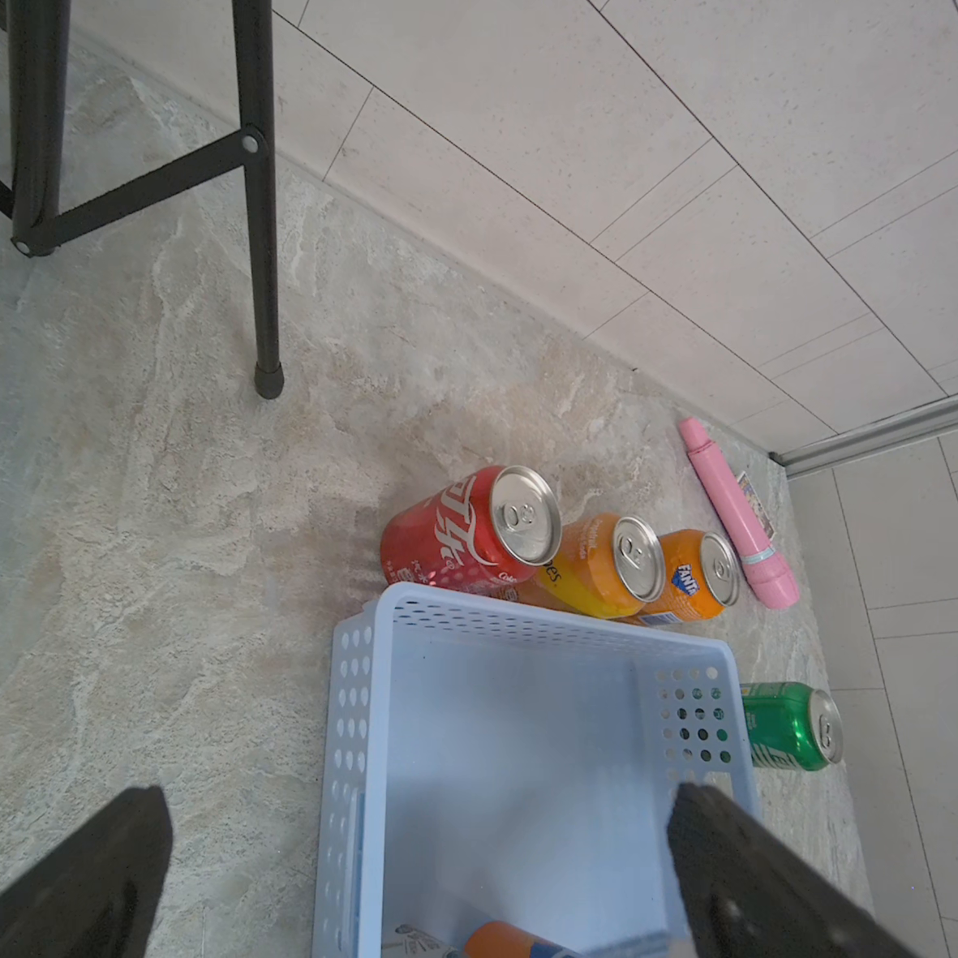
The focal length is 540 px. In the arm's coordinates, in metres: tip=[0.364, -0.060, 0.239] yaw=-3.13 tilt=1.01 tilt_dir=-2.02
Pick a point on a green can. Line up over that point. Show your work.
Green can: pixel (794, 716)
Spot straight below the gripper: (157, 761)
Gap right in the image ≈ 0.431 m
Gap up in the image ≈ 0.023 m
Image right, in the arm's axes = (cos(yaw), sin(yaw)) = (cos(-3.13), sin(-3.13)) = (-1.000, -0.012)
Image up, in the arm's axes = (-sin(yaw), cos(yaw)) = (0.012, -1.000)
Move = gap right × image right + gap up × image up = 0.431 × (-1.000, -0.012) + 0.023 × (0.012, -1.000) = (-0.431, -0.028) m
New position = tip + move = (0.364, -0.060) + (-0.431, -0.028) = (-0.067, -0.088) m
Length of the move = √((-0.431)² + (-0.028)²) = 0.432 m
Lined up before the move (within 0.02 m)? 0.432 ≥ 0.02, so no
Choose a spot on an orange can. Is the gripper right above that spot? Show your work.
Orange can: pixel (702, 560)
Spot straight below the gripper: (157, 761)
Gap right in the image ≈ 0.315 m
Gap up in the image ≈ 0.117 m
Image right, in the arm's axes = (cos(yaw), sin(yaw)) = (cos(-3.13), sin(-3.13)) = (-1.000, -0.012)
Image up, in the arm's axes = (-sin(yaw), cos(yaw)) = (0.012, -1.000)
Move = gap right × image right + gap up × image up = 0.315 × (-1.000, -0.012) + 0.117 × (0.012, -1.000) = (-0.314, -0.121) m
New position = tip + move = (0.364, -0.060) + (-0.314, -0.121) = (0.050, -0.181) m
Length of the move = √((-0.314)² + (-0.121)²) = 0.337 m
Lined up (within 0.02 m)? 0.337 ≥ 0.02, so no
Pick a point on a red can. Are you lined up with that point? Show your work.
Red can: pixel (474, 540)
Spot straight below the gripper: (157, 761)
Gap right in the image ≈ 0.120 m
Gap up in the image ≈ 0.101 m
Image right, in the arm's axes = (cos(yaw), sin(yaw)) = (cos(-3.13), sin(-3.13)) = (-1.000, -0.012)
Image up, in the arm's axes = (-sin(yaw), cos(yaw)) = (0.012, -1.000)
Move = gap right × image right + gap up × image up = 0.120 × (-1.000, -0.012) + 0.101 × (0.012, -1.000) = (-0.119, -0.102) m
New position = tip + move = (0.364, -0.060) + (-0.119, -0.102) = (0.245, -0.162) m
Length of the move = √((-0.119)² + (-0.102)²) = 0.157 m
Lined up (within 0.02 m)? 0.157 ≥ 0.02, so no
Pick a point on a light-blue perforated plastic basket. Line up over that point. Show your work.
Light-blue perforated plastic basket: pixel (523, 726)
Spot straight below the gripper: (157, 761)
Gap right in the image ≈ 0.242 m
Gap up in the image ≈ 0.016 m
Image right, in the arm's axes = (cos(yaw), sin(yaw)) = (cos(-3.13), sin(-3.13)) = (-1.000, -0.012)
Image up, in the arm's axes = (-sin(yaw), cos(yaw)) = (0.012, -1.000)
Move = gap right × image right + gap up × image up = 0.242 × (-1.000, -0.012) + 0.016 × (0.012, -1.000) = (-0.242, -0.019) m
New position = tip + move = (0.364, -0.060) + (-0.242, -0.019) = (0.122, -0.079) m
Length of the move = √((-0.242)² + (-0.019)²) = 0.243 m
Lined up before the move (within 0.02 m)? 0.243 ≥ 0.02, so no
